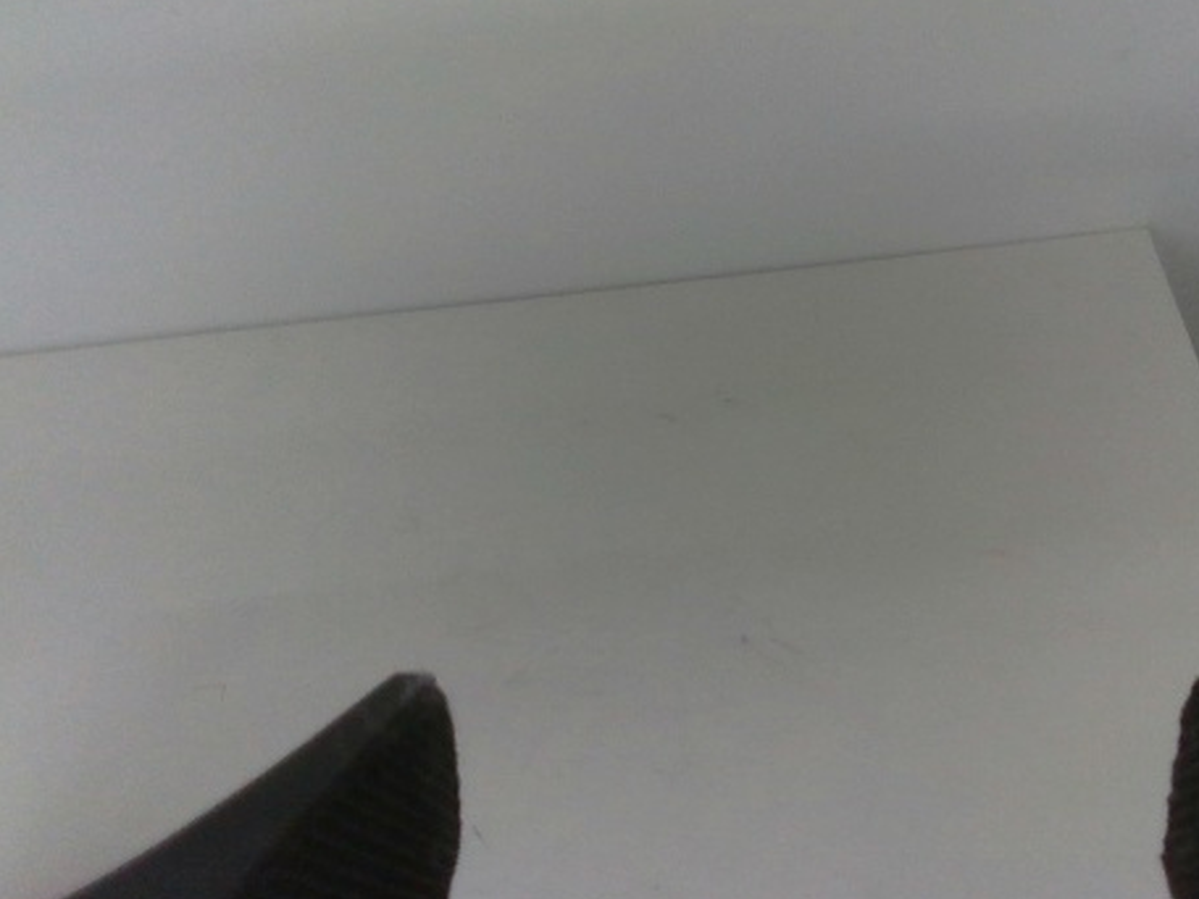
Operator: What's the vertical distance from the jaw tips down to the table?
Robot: 35.6cm
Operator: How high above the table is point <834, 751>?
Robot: 0.0cm
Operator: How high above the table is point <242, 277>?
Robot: 3.1cm
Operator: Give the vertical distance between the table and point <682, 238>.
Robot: 2.9cm
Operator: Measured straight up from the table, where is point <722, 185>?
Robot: 6.0cm
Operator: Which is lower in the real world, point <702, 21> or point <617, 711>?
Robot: Point <617, 711>
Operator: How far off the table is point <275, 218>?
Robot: 6.7cm
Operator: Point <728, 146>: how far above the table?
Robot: 8.3cm
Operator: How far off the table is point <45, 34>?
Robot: 17.6cm
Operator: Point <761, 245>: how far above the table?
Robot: 1.8cm
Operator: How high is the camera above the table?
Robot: 47.0cm
